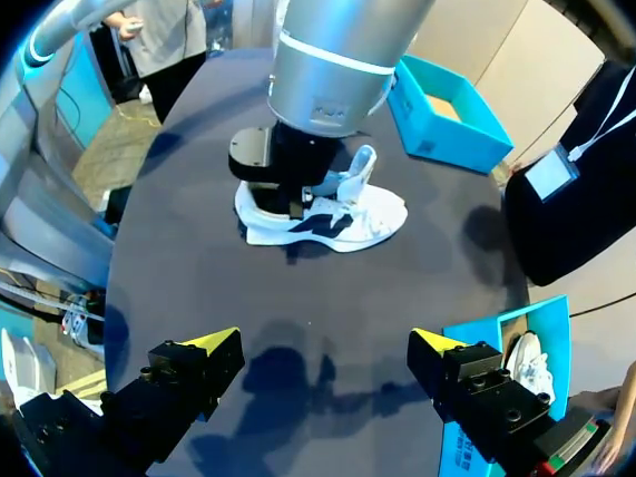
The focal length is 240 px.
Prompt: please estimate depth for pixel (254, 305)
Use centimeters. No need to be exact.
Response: 35 cm

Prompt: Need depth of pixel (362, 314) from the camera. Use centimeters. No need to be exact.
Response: 36 cm

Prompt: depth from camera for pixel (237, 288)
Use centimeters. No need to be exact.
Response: 36 cm

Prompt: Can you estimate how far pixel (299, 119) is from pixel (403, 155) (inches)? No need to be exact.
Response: 17 in

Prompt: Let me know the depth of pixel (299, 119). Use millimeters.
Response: 176 mm

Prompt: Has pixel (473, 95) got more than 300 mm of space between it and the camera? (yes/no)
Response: Yes

